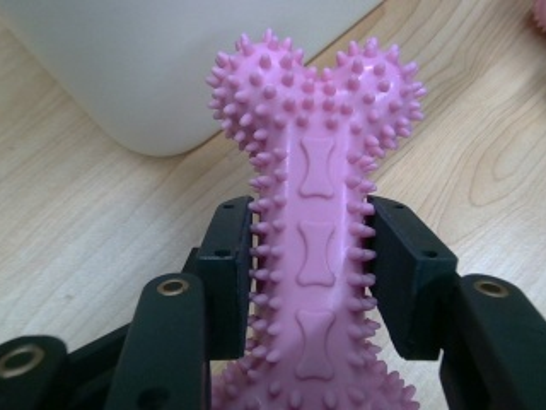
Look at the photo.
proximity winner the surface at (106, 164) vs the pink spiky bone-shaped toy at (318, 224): pink spiky bone-shaped toy at (318, 224)
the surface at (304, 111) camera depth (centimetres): 8.1
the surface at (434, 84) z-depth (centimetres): 22.0
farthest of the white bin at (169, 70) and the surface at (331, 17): surface at (331, 17)
